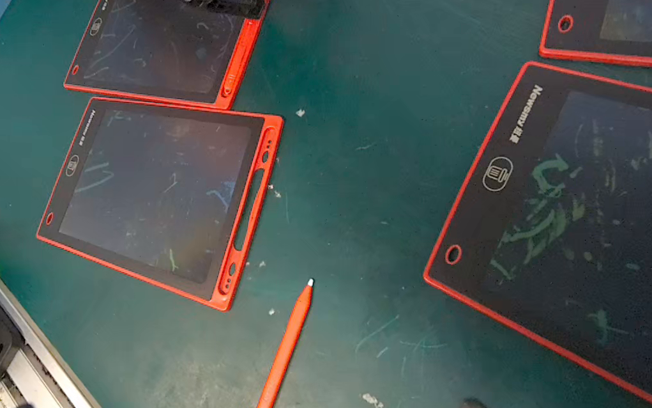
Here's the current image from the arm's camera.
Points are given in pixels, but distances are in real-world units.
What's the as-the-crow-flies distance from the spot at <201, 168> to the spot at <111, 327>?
approximately 0.142 m
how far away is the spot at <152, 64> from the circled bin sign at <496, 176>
approximately 0.316 m
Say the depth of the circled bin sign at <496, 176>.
approximately 0.288 m
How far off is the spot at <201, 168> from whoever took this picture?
approximately 0.346 m
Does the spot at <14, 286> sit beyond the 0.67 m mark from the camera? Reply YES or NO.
NO
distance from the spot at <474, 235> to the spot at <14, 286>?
approximately 0.399 m
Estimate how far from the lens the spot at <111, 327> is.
approximately 0.327 m
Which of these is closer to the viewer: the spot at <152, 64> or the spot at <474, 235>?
the spot at <474, 235>
